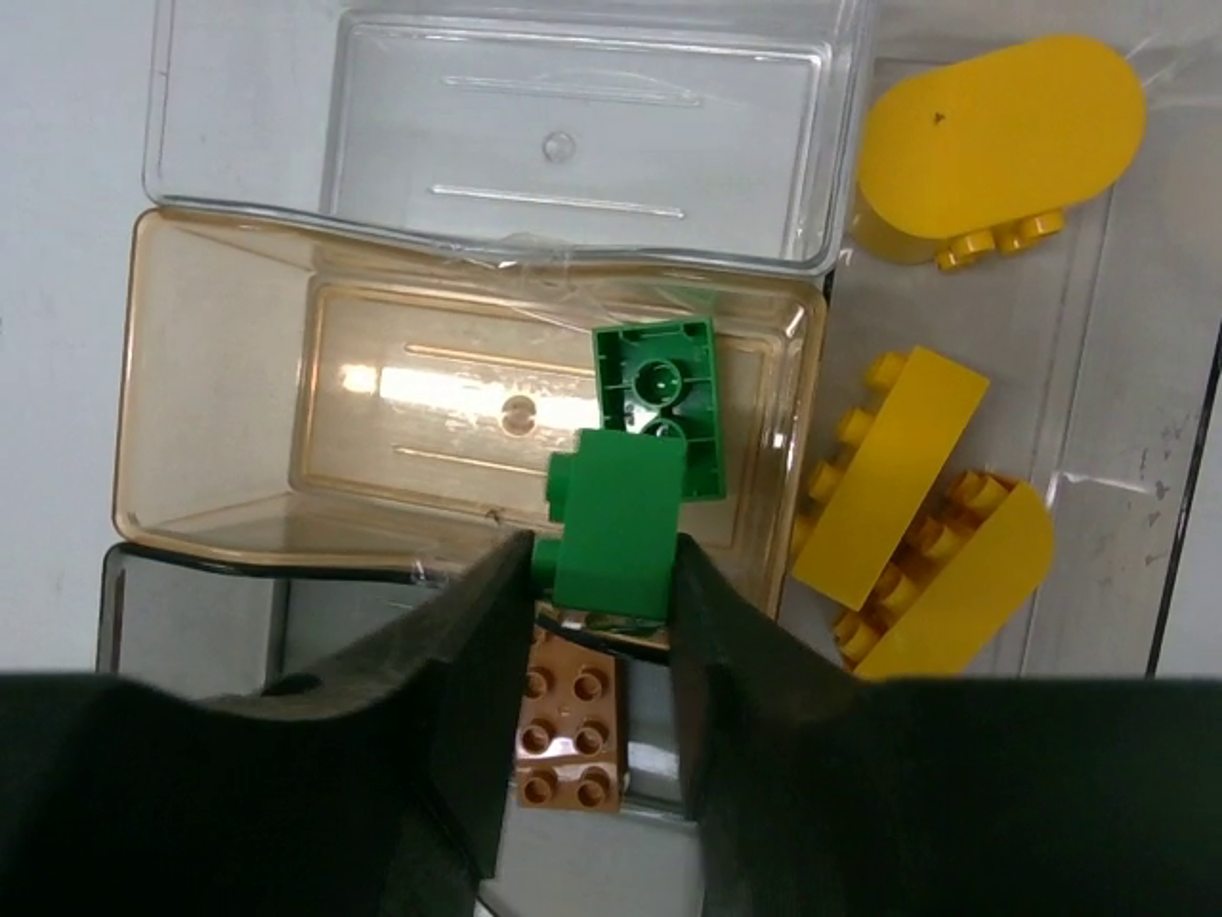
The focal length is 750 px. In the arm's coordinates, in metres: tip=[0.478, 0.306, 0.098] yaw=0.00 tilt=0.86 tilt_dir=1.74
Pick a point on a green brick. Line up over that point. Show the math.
Green brick: pixel (615, 522)
Where the gripper would land: (598, 549)
Gap right in the picture ≈ 0.008 m
Gap up in the picture ≈ 0.008 m
Picture right, in the arm's axes = (cos(yaw), sin(yaw)) = (cos(0.00), sin(0.00)) = (1.000, 0.000)
Picture up, in the arm's axes = (-sin(yaw), cos(yaw)) = (0.000, 1.000)
Move = gap right · picture right + gap up · picture up = 0.008 · (1.000, 0.000) + 0.008 · (0.000, 1.000) = (0.008, 0.008) m
Target = tip + move = (0.478, 0.306) + (0.008, 0.008) = (0.486, 0.314) m
Distance to move = √(0.008² + 0.008²) = 0.011 m
Lined up to begin with (within 0.02 m)? 0.011 < 0.02, so yes
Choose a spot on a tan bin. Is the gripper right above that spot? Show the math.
Tan bin: pixel (289, 423)
Where the gripper would land: (598, 549)
Gap right in the picture ≈ -0.116 m
Gap up in the picture ≈ 0.026 m
Picture right, in the arm's axes = (cos(yaw), sin(yaw)) = (cos(0.00), sin(0.00)) = (1.000, 0.000)
Picture up, in the arm's axes = (-sin(yaw), cos(yaw)) = (0.000, 1.000)
Move = gap right · picture right + gap up · picture up = -0.116 · (1.000, 0.000) + 0.026 · (0.000, 1.000) = (-0.116, 0.026) m
Target = tip + move = (0.478, 0.306) + (-0.116, 0.026) = (0.362, 0.332) m
Distance to move = √((-0.116)² + 0.026²) = 0.119 m
Lined up (within 0.02 m)? 0.119 ≥ 0.02, so no
